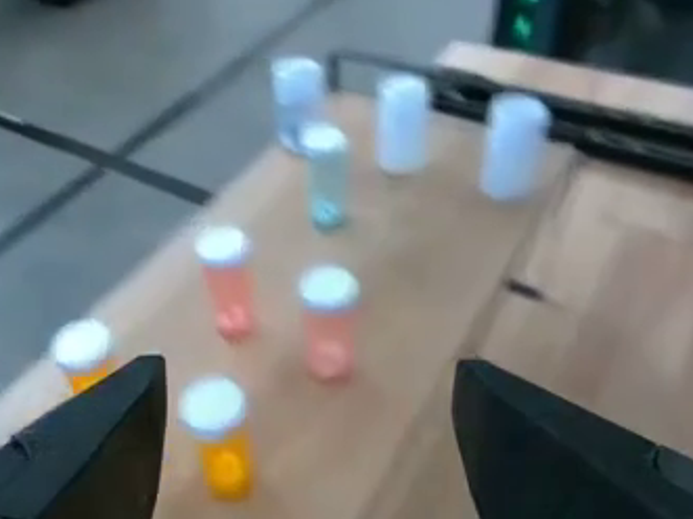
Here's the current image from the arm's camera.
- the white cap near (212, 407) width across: 27 millimeters
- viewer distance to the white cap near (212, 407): 276 millimeters
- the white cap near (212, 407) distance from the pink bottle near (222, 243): 99 millimeters
